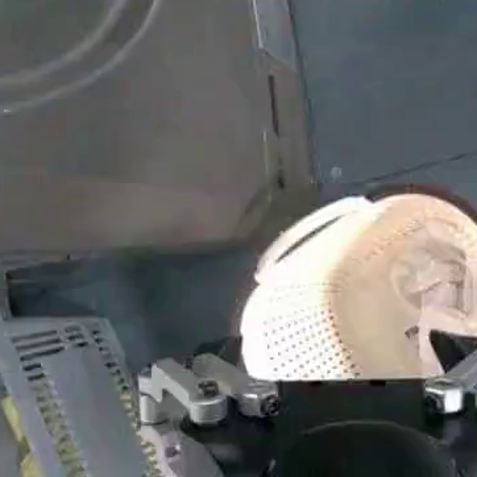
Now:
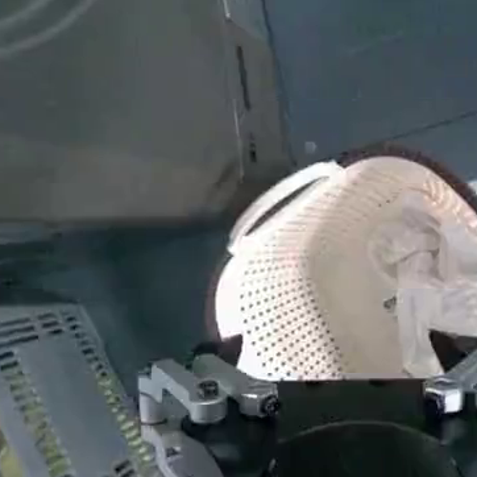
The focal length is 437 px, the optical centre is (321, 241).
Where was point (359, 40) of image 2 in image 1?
[388, 70]
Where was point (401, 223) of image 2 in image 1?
[425, 254]
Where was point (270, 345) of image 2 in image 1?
[292, 371]
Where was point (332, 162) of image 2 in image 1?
[361, 198]
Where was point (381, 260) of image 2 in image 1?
[404, 289]
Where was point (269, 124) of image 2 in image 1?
[297, 150]
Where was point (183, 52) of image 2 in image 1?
[218, 84]
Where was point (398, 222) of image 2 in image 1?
[422, 252]
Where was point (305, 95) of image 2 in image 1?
[332, 122]
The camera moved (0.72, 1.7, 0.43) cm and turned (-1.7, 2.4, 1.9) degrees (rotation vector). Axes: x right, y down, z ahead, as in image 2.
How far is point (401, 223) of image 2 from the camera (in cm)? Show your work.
Same point in image 1: (425, 254)
Lens distortion: small
Corrected for the turn = (425, 254) rotated by (1.7, -2.4, -1.9) degrees = (406, 238)
Shift in y = 238 - 223 = 15 px
Pixels from centre = 238 - 241 = -3 px
Depth = (focal length * move down - pixels from centre * move ahead) / shift = (437 * 1.7 - (-3) * 0.43) / 15 = (742.9 - (-1.29)) / 15 = 744.19 / 15 = 49.6 cm
